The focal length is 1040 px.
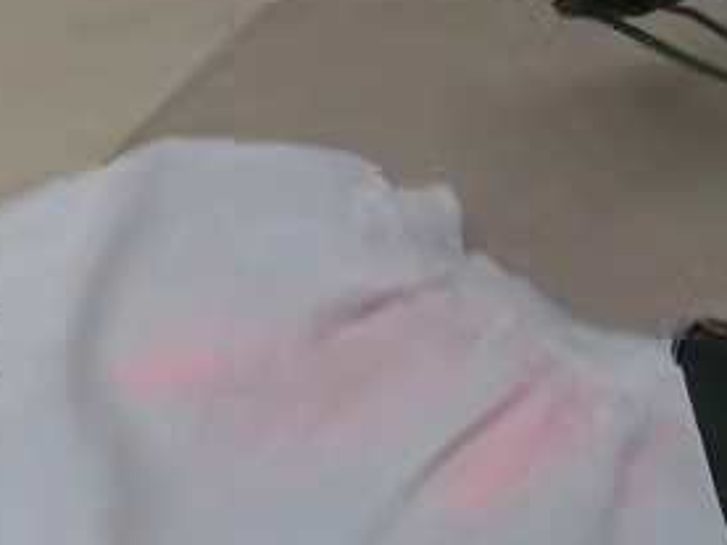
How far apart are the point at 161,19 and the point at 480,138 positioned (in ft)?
0.608

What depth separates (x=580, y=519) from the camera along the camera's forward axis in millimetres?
263

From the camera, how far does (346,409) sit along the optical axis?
275 mm

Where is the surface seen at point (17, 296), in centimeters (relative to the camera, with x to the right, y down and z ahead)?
(-10.5, 0.7, 30.3)

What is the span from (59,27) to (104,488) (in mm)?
320

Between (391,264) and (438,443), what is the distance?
7.0cm

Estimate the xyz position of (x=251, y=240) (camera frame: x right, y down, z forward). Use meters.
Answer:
(-0.036, -0.010, 0.325)

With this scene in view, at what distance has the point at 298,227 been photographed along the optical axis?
0.336 metres

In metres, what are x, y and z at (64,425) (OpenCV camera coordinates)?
(-0.077, 0.039, 0.258)

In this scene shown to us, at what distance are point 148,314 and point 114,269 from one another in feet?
0.091

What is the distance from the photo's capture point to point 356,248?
332 millimetres

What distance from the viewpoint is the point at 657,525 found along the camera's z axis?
26.2 cm

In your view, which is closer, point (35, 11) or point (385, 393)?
point (385, 393)

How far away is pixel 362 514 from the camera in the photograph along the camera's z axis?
9.81 inches

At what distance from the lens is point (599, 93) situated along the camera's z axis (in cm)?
43.2

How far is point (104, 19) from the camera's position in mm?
505

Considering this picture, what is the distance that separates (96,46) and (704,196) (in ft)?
0.919

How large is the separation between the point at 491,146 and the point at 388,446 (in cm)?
16.9

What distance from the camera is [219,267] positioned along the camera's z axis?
1.016 feet
